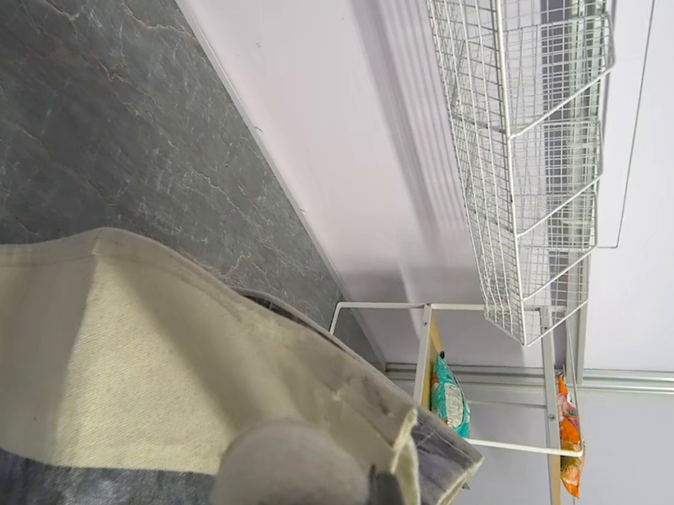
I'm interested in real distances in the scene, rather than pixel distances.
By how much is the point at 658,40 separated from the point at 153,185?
18.57 inches

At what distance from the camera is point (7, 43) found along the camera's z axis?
31.2cm

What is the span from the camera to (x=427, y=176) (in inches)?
25.71

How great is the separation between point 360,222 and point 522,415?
1.831 ft

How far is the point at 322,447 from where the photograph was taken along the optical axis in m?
0.083

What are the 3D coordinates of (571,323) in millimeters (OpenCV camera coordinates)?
(405, 115, 809)

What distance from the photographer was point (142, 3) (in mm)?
428

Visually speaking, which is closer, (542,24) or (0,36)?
(0,36)

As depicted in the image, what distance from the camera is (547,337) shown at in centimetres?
66.5

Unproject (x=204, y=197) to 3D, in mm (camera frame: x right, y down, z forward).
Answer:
(-141, -55, 496)

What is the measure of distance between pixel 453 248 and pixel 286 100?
0.356 m

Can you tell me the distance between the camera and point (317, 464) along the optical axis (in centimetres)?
8.2

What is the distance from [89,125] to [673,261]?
0.725m

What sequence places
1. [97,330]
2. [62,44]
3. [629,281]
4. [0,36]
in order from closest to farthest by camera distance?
1. [97,330]
2. [0,36]
3. [62,44]
4. [629,281]

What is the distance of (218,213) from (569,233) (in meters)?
0.460

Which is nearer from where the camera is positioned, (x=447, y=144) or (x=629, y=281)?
(x=447, y=144)

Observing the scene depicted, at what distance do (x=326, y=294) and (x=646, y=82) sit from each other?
1.653 ft

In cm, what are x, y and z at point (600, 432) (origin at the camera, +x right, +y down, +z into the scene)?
(51.7, 33.1, 92.4)

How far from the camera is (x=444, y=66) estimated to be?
0.363 metres

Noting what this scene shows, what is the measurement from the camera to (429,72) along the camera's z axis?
20.88 inches

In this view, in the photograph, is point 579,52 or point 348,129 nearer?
point 579,52

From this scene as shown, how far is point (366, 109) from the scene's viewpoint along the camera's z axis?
1.910 ft

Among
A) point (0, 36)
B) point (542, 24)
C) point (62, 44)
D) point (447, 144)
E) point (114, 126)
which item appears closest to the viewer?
point (0, 36)
